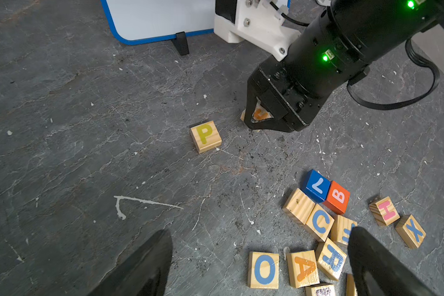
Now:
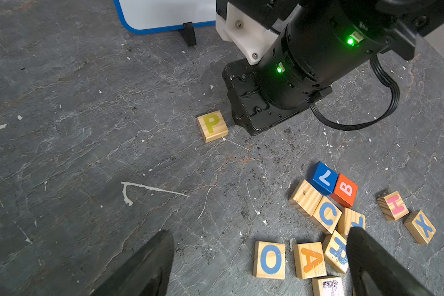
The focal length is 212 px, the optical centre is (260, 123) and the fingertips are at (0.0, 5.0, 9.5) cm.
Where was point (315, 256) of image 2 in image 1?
[308, 264]
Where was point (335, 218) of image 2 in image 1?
[327, 226]
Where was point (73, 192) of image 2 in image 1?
[65, 208]
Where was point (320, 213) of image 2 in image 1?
[313, 221]
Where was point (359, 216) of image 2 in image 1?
[351, 222]
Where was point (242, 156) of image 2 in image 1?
[235, 166]
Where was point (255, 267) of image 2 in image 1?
[249, 278]
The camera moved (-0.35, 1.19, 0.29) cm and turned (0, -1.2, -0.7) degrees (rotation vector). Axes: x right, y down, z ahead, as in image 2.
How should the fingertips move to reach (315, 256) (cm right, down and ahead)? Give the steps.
Match in image 1: (308, 264)
Lens distortion: small
Without the rotation = (308, 264) rotated by (0, 1.2, 0.7) degrees = (311, 265)
Parallax in y = 265 − 256 = 9 px, too small to triangulate
Depth by eye ≈ 22.9 cm
Right of the camera ≈ 6.0 cm
Down from the camera ≈ 13.5 cm
Offset = (right, down, depth) − fingertips = (6.0, 13.5, 22.9) − (0.0, 5.0, 9.5) = (6.0, 8.5, 13.4) cm
Is that point where the fingertips would close? no
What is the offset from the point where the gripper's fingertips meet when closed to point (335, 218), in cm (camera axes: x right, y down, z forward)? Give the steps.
Match in image 1: (327, 226)
Lens distortion: small, but non-square pixels can throw off triangulation
Depth by eye ≈ 25.5 cm
Right of the camera ≈ 9.0 cm
Down from the camera ≈ 10.7 cm
Offset = (right, down, depth) − fingertips = (9.0, 10.7, 25.5) − (0.0, 5.0, 9.5) = (9.0, 5.7, 16.0) cm
Is that point where the fingertips would close? no
